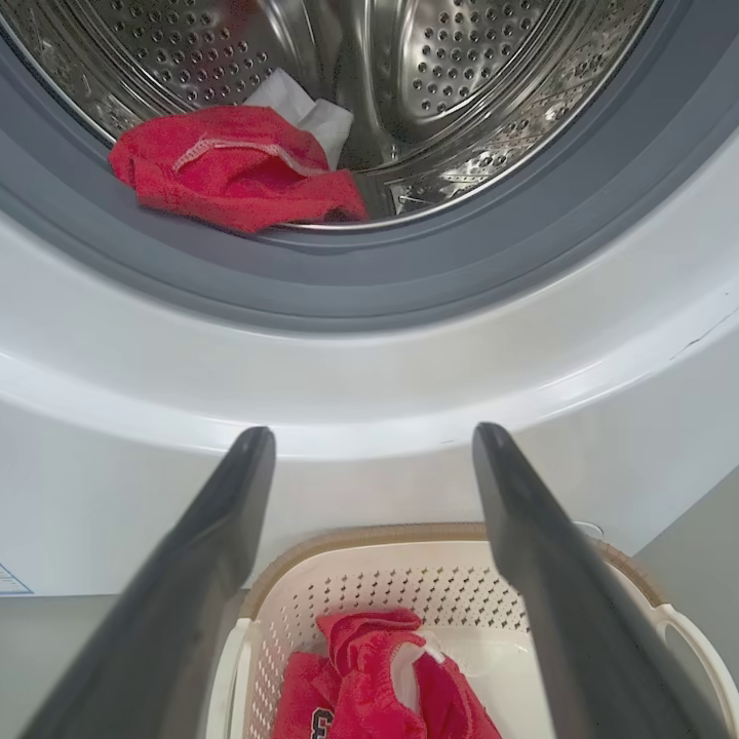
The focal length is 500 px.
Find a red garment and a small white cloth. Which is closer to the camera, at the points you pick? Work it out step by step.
Red garment: at (219, 165), depth ≈ 25.9 cm
Small white cloth: at (318, 116), depth ≈ 41.8 cm
Depths: 25.9 < 41.8
Answer: red garment
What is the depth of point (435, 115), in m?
0.509
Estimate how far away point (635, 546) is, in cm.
43.4
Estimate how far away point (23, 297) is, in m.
0.221
